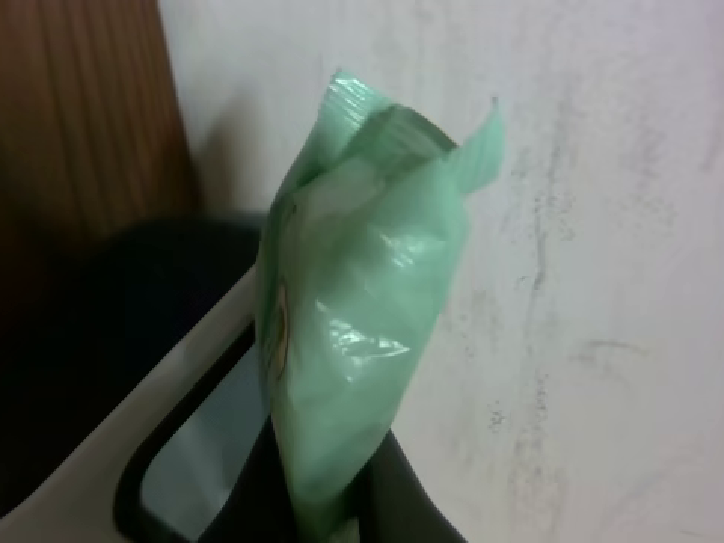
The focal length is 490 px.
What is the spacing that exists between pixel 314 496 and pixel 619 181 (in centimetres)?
14.3

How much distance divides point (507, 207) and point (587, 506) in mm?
140

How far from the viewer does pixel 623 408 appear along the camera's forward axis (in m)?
0.20

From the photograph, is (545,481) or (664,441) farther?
(545,481)

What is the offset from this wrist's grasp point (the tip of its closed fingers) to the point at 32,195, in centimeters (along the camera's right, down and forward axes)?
(-9.1, -5.8, 4.5)

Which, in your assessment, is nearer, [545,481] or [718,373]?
[718,373]

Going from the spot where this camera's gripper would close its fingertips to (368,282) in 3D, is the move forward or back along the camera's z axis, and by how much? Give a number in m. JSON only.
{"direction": "back", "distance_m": 0.025}

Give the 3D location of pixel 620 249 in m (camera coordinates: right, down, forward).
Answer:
(0.086, -0.007, 0.172)

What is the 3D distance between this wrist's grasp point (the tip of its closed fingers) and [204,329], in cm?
3.6

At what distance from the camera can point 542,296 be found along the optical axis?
189 millimetres

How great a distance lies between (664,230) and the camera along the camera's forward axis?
0.543 ft

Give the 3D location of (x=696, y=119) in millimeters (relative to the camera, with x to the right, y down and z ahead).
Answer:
(96, -44, 151)

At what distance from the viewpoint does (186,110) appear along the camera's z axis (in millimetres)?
202

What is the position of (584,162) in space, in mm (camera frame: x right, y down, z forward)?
(71, -35, 165)

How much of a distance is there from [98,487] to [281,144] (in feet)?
0.47

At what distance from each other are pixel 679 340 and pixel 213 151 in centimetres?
19.1

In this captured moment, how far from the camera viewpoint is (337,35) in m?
0.17

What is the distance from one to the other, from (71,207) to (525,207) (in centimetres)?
15.5

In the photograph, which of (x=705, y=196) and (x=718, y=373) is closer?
(x=705, y=196)

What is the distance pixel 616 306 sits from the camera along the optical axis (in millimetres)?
181

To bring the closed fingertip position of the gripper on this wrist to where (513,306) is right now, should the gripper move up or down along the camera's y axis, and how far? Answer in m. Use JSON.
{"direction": "up", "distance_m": 0.021}

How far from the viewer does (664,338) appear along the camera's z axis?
0.591ft

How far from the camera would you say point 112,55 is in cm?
16.3

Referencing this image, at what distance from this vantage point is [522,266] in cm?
18.6

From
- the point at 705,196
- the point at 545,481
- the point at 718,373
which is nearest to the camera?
the point at 705,196

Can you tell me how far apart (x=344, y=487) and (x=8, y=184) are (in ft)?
0.43

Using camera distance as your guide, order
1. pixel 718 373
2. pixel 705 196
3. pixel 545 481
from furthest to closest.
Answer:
pixel 545 481
pixel 718 373
pixel 705 196
